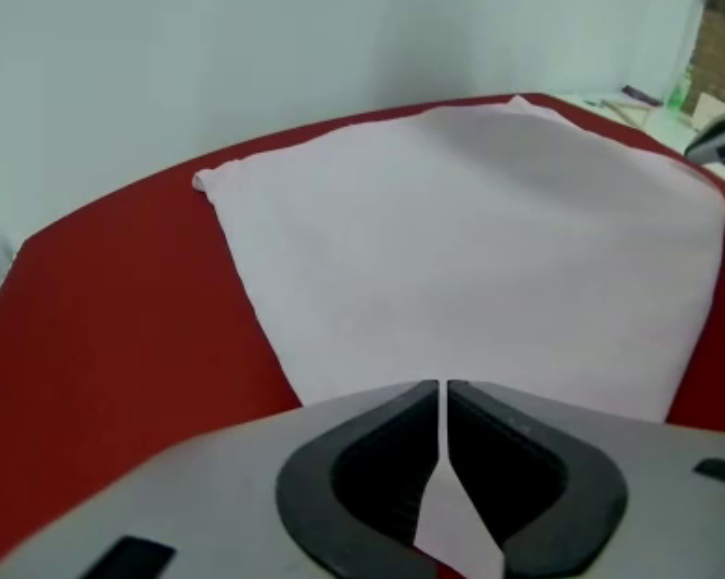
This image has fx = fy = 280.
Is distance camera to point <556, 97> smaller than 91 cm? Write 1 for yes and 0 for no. 1
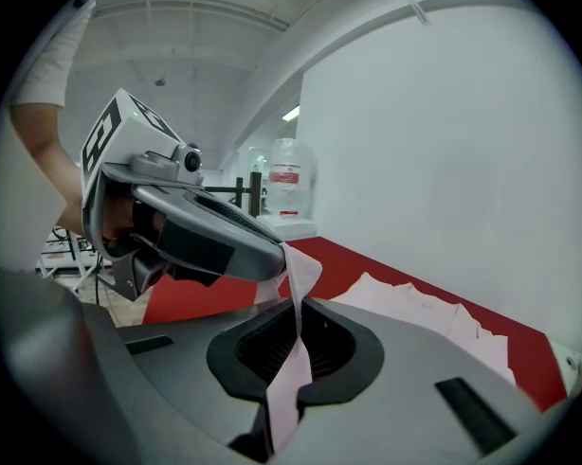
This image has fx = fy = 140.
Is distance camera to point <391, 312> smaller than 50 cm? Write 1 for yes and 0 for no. 1
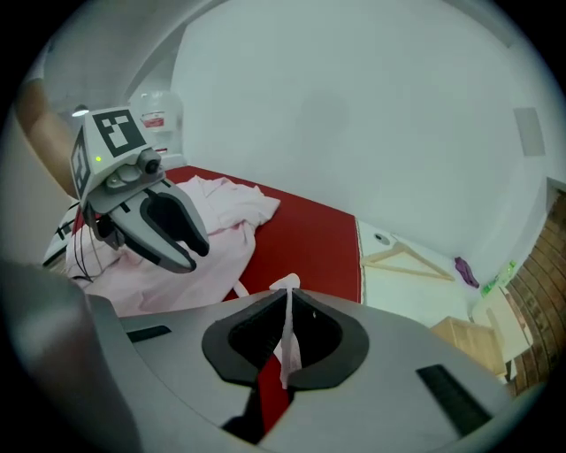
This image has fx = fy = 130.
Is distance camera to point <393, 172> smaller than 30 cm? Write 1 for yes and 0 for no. 0
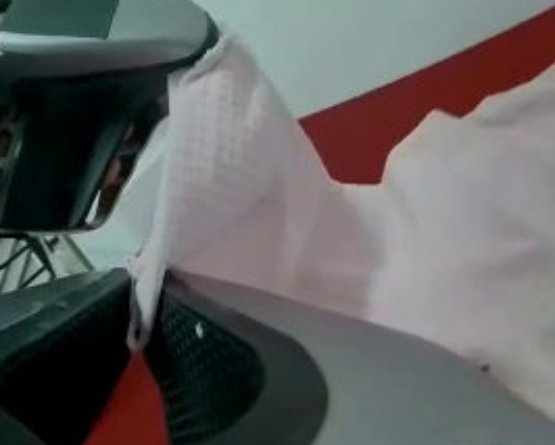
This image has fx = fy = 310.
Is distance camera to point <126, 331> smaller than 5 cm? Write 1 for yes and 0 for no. 0
